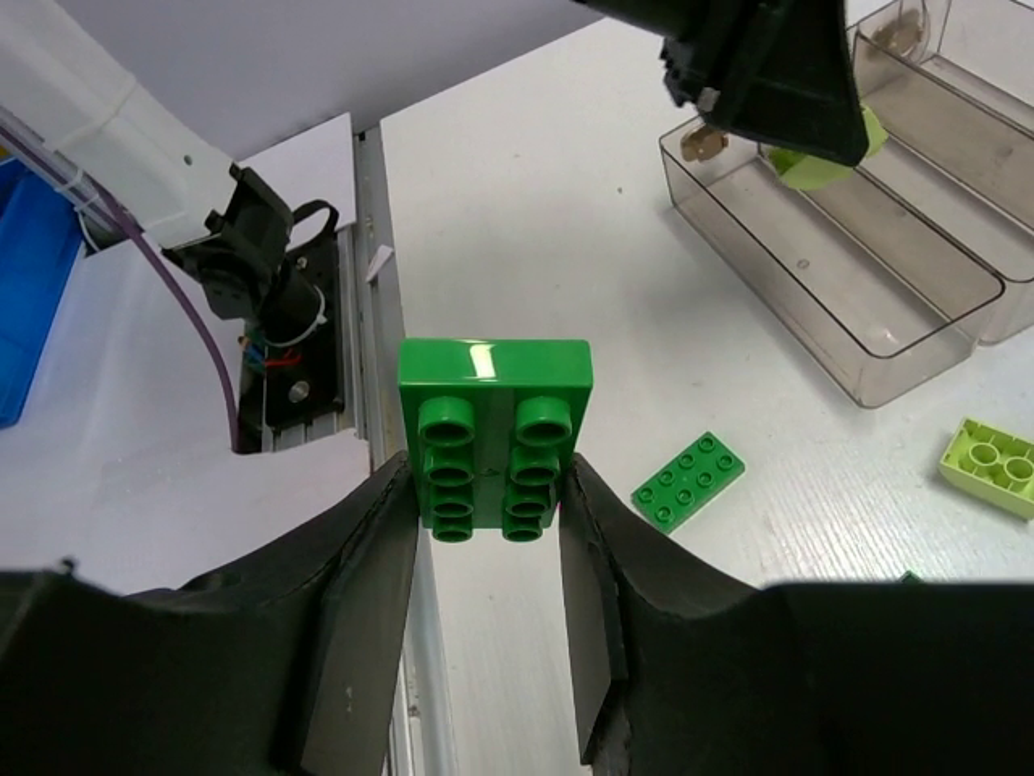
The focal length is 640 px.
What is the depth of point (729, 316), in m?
0.44
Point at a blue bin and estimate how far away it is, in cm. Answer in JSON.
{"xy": [41, 238], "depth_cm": 72.3}
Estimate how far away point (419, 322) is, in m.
0.54
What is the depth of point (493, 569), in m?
0.41
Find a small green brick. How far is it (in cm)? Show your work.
Pixel: (705, 468)
Endpoints: (671, 463), (705, 504)
Apparent size = √((705 − 671)² + (504 − 463)²) = 53 px
Physical size ≈ 3.2 cm
Distance from the camera = focal length × physical size / apparent size = 640 × 3.2 / 53 = 38.6 cm
